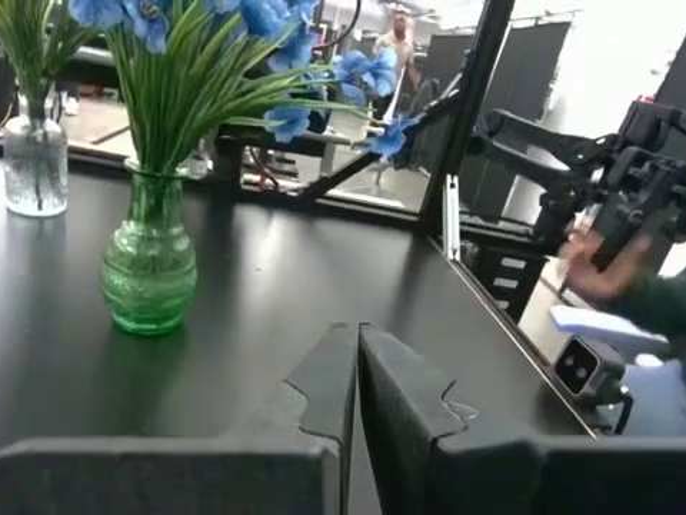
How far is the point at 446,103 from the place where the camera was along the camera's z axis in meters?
0.728

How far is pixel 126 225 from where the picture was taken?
0.334 m

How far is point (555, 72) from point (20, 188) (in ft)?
13.132

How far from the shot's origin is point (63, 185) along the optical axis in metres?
0.530

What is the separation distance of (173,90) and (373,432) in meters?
0.272

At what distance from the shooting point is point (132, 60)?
10.85 inches

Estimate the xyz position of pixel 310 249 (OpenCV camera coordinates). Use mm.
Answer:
(-43, -10, 599)

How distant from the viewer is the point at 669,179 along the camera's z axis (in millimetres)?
494

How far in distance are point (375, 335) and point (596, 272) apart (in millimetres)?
514

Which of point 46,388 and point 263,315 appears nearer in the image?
point 46,388

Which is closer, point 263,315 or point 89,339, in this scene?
point 89,339

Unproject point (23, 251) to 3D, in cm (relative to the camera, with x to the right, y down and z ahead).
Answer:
(-31.0, -0.6, 42.8)

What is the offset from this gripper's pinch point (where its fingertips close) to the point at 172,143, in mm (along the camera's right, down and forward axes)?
(-121, -98, 202)

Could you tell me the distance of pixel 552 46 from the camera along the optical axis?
12.117ft

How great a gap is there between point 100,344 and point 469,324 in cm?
36.1

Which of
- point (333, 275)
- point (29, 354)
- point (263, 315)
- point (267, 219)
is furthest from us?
point (267, 219)

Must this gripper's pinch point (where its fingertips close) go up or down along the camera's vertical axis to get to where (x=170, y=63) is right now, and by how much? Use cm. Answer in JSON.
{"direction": "up", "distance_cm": 14.0}

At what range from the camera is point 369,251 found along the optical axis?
2.127 ft

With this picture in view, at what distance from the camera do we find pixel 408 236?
30.03 inches

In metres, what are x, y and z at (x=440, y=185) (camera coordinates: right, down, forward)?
(0.161, -0.120, 0.782)

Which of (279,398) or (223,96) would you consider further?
(223,96)

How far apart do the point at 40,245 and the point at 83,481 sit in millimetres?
504

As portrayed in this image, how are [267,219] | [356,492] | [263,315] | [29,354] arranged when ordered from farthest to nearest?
[267,219], [263,315], [29,354], [356,492]

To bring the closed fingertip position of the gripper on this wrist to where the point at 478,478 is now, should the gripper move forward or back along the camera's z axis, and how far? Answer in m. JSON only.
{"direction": "back", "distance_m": 0.063}

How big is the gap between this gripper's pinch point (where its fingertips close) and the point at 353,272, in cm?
45.0

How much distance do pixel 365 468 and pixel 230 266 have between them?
0.918ft

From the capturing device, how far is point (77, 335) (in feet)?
1.094
